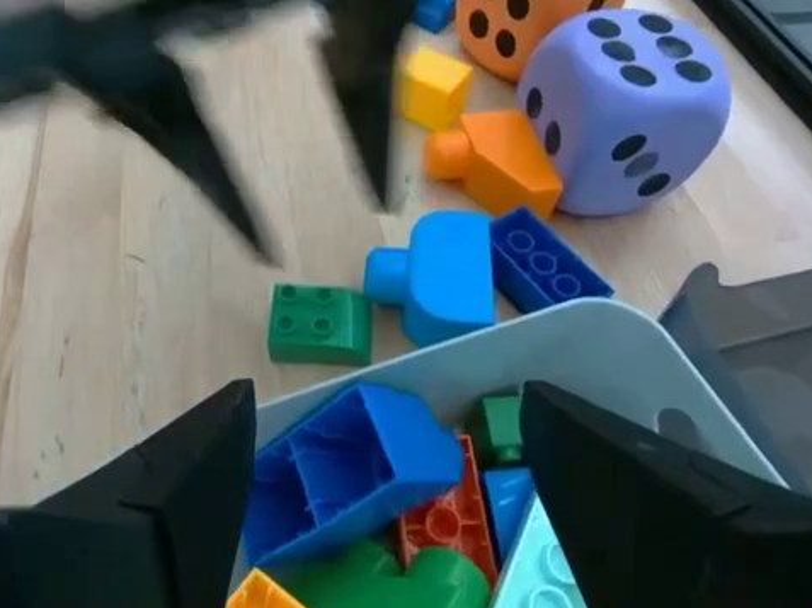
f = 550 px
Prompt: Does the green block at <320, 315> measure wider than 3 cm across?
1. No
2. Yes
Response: 2.

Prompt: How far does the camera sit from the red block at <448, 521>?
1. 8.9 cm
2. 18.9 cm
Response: 2.

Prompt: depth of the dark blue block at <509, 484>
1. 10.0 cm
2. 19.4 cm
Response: 2.

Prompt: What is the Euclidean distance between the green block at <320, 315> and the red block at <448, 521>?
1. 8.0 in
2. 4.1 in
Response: 2.

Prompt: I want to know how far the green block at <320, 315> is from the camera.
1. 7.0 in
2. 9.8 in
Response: 2.

